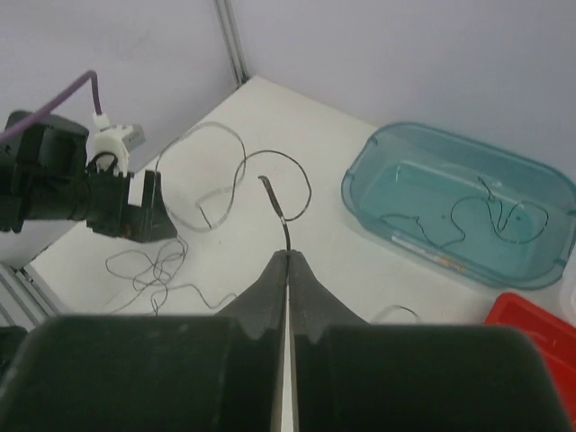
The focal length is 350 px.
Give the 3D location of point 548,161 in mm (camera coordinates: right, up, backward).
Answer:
(449, 102, -602)

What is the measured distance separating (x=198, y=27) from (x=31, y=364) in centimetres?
93.5

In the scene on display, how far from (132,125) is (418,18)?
1.571ft

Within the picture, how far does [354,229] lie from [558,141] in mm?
363

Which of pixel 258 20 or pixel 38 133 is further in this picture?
pixel 258 20

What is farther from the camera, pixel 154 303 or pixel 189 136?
pixel 189 136

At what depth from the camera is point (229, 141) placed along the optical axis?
839 mm

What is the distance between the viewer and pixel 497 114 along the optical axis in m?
0.600

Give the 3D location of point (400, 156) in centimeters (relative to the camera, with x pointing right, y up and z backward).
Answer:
(22.9, 13.3, -72.2)

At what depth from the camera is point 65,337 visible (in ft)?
0.107

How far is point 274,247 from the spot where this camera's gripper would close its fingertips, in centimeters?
52.2

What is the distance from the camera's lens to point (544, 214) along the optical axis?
606 mm

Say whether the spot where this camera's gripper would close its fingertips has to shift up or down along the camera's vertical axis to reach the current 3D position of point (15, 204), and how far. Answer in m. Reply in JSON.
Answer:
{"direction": "up", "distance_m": 0.034}

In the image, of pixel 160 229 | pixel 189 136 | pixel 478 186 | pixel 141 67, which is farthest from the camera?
pixel 189 136

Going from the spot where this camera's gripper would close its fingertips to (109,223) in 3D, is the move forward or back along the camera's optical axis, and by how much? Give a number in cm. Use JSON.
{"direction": "forward", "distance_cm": 32.2}

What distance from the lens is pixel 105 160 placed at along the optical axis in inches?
18.19

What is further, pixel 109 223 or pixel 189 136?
pixel 189 136

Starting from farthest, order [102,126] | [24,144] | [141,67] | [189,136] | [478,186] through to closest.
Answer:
1. [189,136]
2. [141,67]
3. [478,186]
4. [102,126]
5. [24,144]

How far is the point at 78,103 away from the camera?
27.51 inches

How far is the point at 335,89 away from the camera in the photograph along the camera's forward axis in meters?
0.806

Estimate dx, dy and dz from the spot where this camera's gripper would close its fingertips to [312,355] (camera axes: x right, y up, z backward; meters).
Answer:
(0.004, 0.001, 0.106)

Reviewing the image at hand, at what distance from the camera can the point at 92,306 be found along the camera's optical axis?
64.4 centimetres

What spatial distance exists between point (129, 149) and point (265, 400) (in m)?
0.482

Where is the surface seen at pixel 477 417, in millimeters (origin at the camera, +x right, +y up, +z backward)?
(15, -16, -28)

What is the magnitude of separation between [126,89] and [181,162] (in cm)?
19.2

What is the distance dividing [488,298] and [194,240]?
0.538 metres

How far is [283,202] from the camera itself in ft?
2.380
